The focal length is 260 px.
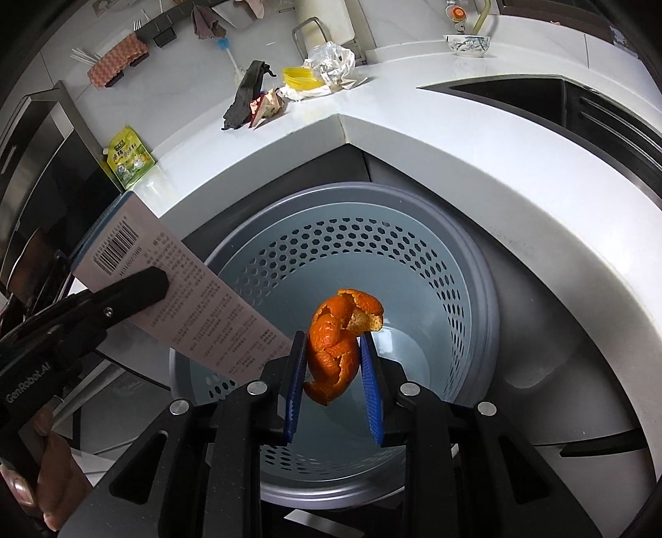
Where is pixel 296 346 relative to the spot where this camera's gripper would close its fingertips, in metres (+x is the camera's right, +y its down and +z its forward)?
(-0.017, -0.009, -0.023)

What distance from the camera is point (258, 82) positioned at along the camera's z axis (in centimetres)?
29.2

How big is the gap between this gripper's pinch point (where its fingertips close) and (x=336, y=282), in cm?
20.8

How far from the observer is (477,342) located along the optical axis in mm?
122

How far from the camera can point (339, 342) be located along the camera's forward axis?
0.363 feet

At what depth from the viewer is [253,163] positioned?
213 mm

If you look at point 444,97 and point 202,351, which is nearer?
point 202,351

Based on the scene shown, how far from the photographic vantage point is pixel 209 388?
20.2 cm

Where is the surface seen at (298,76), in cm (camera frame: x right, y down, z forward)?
(-5.2, -31.6, 29.5)

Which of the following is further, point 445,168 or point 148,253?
point 445,168

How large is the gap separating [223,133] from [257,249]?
9.82 inches

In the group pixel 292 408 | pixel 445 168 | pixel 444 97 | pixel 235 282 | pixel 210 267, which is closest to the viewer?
pixel 292 408

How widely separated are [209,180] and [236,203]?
4.0cm

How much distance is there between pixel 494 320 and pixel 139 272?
0.192m

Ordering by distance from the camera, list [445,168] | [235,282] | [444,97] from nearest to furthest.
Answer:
[445,168]
[444,97]
[235,282]

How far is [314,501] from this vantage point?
0.096m

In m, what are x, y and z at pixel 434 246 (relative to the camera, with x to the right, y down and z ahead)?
(0.083, -0.029, 0.194)

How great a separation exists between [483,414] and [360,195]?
20.7 centimetres

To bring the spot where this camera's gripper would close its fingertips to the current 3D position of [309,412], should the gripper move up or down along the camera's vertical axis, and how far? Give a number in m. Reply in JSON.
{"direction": "down", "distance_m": 0.136}

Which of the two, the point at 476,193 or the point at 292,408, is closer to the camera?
the point at 292,408

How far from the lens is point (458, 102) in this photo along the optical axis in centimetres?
15.5

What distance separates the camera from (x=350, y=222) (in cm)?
26.0

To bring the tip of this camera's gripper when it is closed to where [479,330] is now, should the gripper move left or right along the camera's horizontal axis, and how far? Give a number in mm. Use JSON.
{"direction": "right", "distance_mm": 81}

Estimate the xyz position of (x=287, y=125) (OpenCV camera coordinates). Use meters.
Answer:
(-0.047, -0.164, 0.227)

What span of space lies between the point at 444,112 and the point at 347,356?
0.183 metres

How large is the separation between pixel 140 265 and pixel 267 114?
0.882 ft

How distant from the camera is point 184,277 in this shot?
0.396 feet
